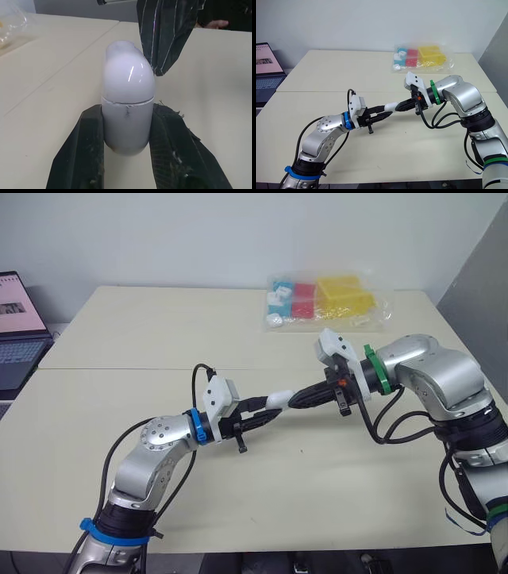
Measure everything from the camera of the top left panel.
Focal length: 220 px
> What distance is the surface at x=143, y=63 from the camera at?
3.2 inches
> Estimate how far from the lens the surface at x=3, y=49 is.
17.8 inches
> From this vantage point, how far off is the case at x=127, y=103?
3.0 inches
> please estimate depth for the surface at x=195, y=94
12.0 inches
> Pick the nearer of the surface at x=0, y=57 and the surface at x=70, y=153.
the surface at x=70, y=153
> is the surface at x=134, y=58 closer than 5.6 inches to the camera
yes
